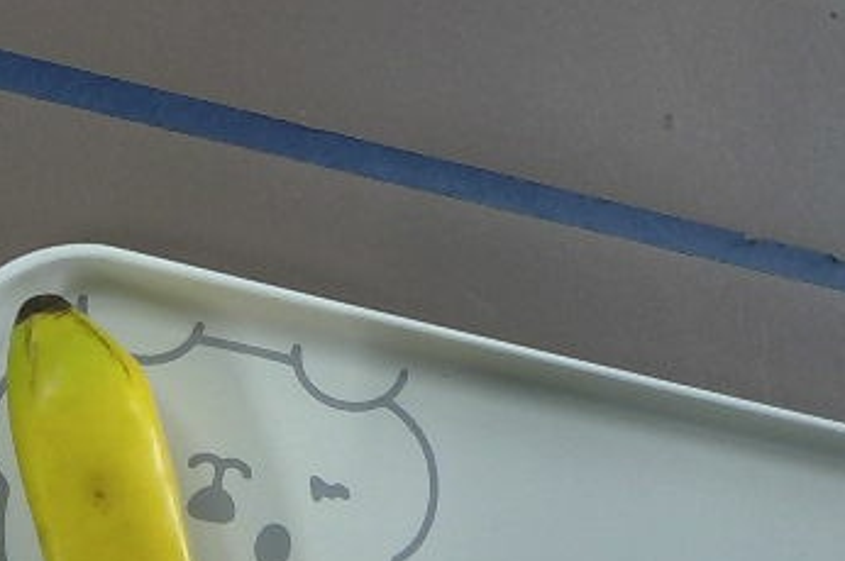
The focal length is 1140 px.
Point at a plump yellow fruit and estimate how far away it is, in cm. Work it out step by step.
Pixel: (101, 489)
Edge pixels: (39, 533), (180, 501)
Size in the image = √((180 - 39)² + (533 - 501)²) = 145 px
Actual size ≈ 2.9 cm
Depth = focal length · actual size / size in the image = 1140 · 2.9 / 145 = 22.8 cm
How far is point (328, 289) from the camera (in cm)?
29.4
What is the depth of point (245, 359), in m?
0.283
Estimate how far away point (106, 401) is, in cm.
23.7
